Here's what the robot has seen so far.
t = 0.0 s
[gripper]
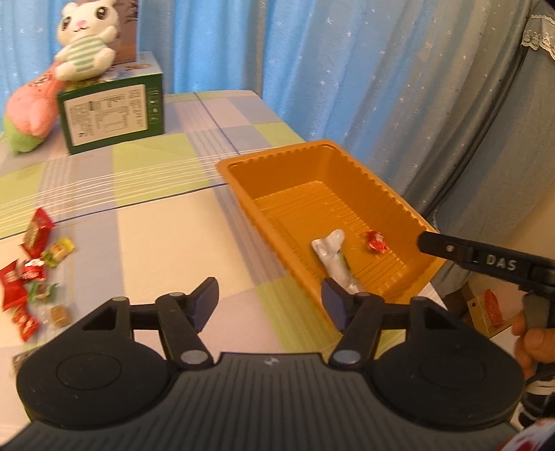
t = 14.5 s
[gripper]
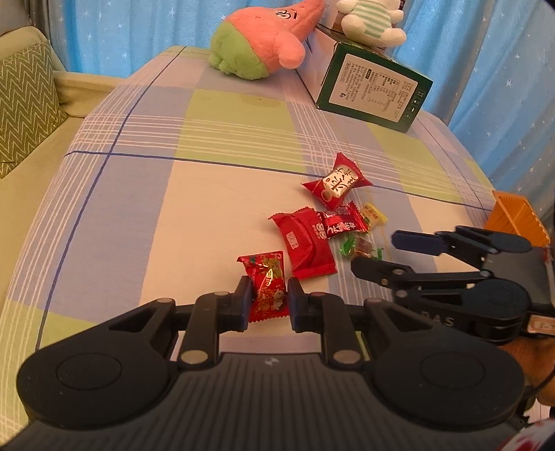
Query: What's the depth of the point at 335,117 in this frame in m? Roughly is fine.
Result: About 0.40 m.
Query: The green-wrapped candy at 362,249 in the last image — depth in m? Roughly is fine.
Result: About 0.23 m.
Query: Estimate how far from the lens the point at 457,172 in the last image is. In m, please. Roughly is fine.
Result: About 0.43 m.
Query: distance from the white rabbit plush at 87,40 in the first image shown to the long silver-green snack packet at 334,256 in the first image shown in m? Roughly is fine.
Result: About 0.53 m.
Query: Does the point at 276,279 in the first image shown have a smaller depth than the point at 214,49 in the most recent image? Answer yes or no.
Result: Yes.
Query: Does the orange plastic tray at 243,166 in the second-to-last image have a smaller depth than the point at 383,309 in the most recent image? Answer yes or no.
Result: No.
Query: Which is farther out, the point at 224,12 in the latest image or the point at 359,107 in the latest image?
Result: The point at 224,12 in the latest image.
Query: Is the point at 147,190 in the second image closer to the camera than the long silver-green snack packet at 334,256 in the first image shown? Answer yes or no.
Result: Yes.
